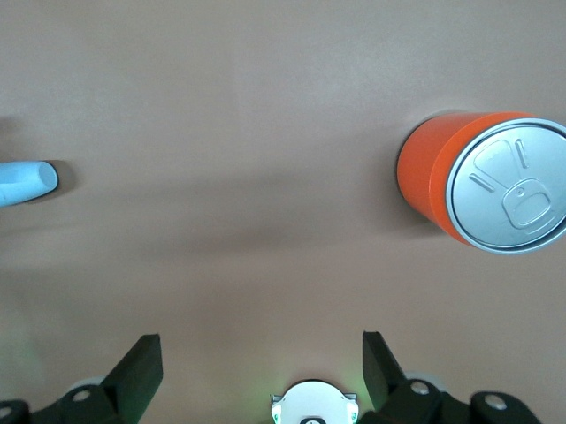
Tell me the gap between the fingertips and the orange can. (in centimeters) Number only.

35.3

